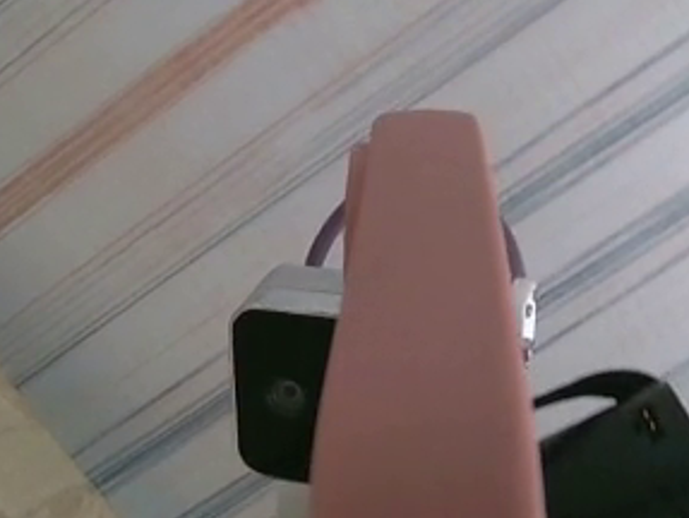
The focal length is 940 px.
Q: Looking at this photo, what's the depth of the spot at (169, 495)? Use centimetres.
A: 79.6 cm
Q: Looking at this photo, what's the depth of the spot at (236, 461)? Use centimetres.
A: 78.2 cm
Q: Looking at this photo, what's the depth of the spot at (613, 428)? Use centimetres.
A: 30.7 cm
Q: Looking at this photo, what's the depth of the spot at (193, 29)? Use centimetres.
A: 70.5 cm
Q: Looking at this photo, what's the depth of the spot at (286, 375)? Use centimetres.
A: 19.1 cm
